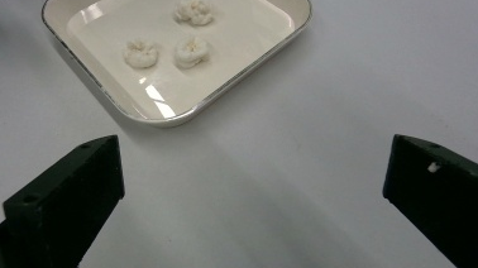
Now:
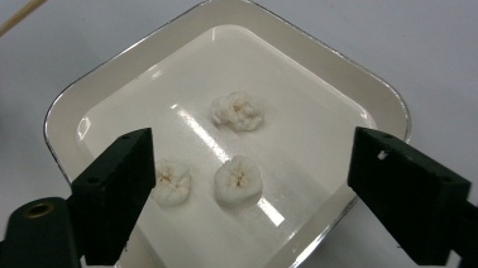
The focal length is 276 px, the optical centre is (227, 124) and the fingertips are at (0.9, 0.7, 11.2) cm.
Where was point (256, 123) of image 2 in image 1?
[207, 18]
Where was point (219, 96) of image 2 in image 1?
[180, 0]
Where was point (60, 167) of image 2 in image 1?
[57, 37]
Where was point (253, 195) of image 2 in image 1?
[201, 56]
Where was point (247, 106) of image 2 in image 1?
[201, 4]
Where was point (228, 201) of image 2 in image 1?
[183, 59]
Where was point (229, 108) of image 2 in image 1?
[187, 5]
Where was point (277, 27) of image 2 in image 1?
out of view
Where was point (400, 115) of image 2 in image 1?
[306, 9]
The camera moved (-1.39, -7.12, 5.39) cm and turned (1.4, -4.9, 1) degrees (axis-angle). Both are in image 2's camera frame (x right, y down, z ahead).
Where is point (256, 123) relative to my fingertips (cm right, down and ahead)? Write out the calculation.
Match in image 1: (207, 18)
Lens distortion: small
With the camera's turn undone = (207, 18) rotated by (-1.4, 4.9, -1) degrees = (229, 26)
Shift in y = 26 - 123 = -97 px
Pixels from centre = 26 - 124 = -98 px
Depth = (focal length * move down - pixels from centre * move ahead) / shift = (276 * (-7.12) - (-98) * 5.39) / (-97) = (-1965.12 - (-528.22)) / (-97) = -1436.9 / (-97) = 14.8 cm
Right of the camera = (x - centre x) * depth / focal length = (256 - 227) * 14.8 / 276 = 1.6 cm
Down from the camera = (y - centre y) * depth / focal length = (123 - 124) * 14.8 / 276 = -0.1 cm
From the fingertips = (right, down, depth) - fingertips = (1.6, -0.1, 14.8) - (0.9, 0.7, 11.2) = (0.7, -0.8, 3.6) cm
Between the fingers? no
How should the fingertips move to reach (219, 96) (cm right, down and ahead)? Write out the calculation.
Match in image 1: (180, 0)
Lens distortion: small
With the camera's turn undone = (180, 0) rotated by (-1.4, 4.9, -1) degrees = (202, 10)
Shift in y = 10 - 96 = -86 px
Pixels from centre = 10 - 124 = -114 px
Depth = (focal length * move down - pixels from centre * move ahead) / shift = (276 * (-7.12) - (-114) * 5.39) / (-86) = (-1965.12 - (-614.46)) / (-86) = -1350.66 / (-86) = 15.7 cm
Right of the camera = (x - centre x) * depth / focal length = (219 - 227) * 15.7 / 276 = -0.5 cm
Down from the camera = (y - centre y) * depth / focal length = (96 - 124) * 15.7 / 276 = -1.6 cm
From the fingertips = (right, down, depth) - fingertips = (-0.5, -1.6, 15.7) - (0.9, 0.7, 11.2) = (-1.4, -2.3, 4.5) cm
Between the fingers? no
